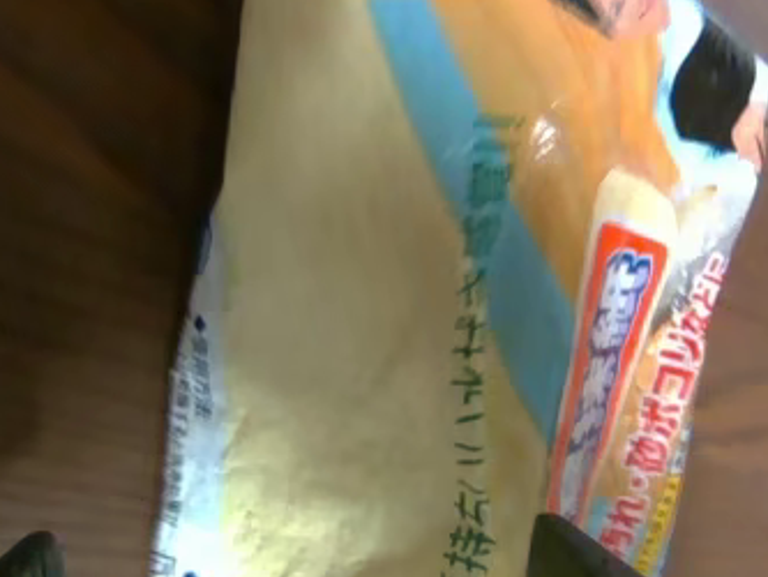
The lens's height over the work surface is 4 inches.
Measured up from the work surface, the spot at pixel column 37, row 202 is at 0 inches.
